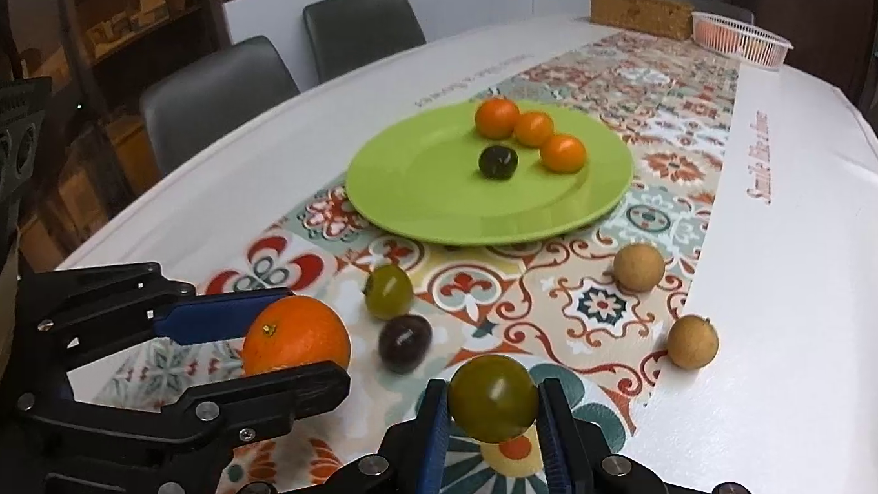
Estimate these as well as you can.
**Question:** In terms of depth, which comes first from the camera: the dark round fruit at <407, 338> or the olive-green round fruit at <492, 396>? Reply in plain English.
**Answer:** Comparing how far the dark round fruit at <407, 338> and the olive-green round fruit at <492, 396> are from the camera, the nearer is the olive-green round fruit.

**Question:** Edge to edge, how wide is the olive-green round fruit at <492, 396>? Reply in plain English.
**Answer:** The breadth of the olive-green round fruit at <492, 396> is about 2.6 centimetres.

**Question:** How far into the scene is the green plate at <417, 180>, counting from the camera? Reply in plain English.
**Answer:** From the lens, the green plate at <417, 180> is about 29.8 centimetres away.

